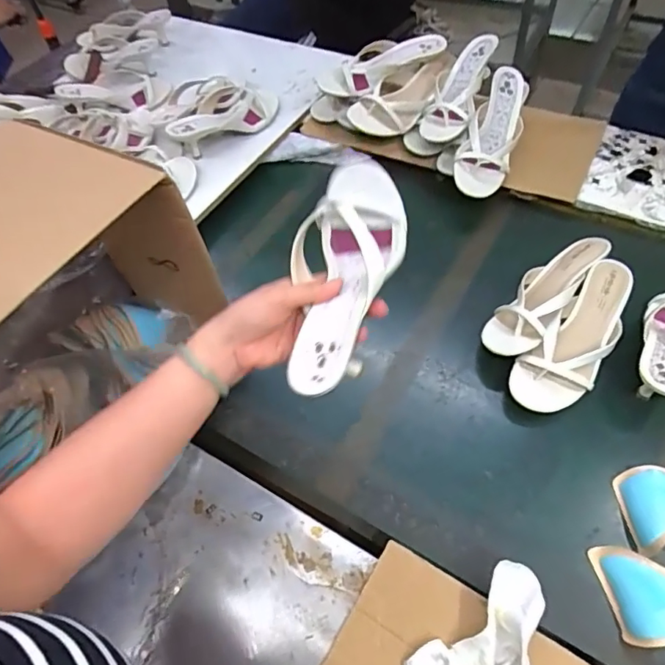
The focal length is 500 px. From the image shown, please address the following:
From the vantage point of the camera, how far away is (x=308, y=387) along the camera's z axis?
39.8 centimetres

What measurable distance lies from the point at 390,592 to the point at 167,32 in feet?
4.652

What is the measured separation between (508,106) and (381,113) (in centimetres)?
22.5

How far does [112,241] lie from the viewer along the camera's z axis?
598 mm

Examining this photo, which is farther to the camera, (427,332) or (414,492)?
(427,332)

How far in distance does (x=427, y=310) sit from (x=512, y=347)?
13.3 cm

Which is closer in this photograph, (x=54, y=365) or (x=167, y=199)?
(x=167, y=199)

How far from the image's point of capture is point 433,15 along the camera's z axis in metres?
2.166

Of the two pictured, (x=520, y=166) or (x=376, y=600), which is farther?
(x=520, y=166)

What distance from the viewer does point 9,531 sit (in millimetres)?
339

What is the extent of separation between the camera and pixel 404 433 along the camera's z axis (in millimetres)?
633

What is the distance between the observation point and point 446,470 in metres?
0.611

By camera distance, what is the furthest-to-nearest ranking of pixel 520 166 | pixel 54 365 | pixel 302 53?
pixel 302 53 > pixel 520 166 > pixel 54 365

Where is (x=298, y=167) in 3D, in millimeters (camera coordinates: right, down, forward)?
(-68, -327, 1001)

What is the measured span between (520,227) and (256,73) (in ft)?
2.579

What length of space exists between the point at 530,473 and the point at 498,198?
48.4 cm

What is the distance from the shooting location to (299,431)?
0.638m

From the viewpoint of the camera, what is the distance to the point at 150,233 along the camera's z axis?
0.557 metres

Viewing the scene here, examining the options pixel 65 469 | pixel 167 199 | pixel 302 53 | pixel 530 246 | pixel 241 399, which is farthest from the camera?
pixel 302 53

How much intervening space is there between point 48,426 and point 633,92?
122.8 centimetres

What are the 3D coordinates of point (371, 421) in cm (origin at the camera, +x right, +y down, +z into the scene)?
(5.0, 11.3, 64.1)

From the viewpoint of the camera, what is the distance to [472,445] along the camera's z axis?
62.7 centimetres

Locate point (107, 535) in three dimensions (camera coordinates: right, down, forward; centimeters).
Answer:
(-16.7, 15.1, 37.5)
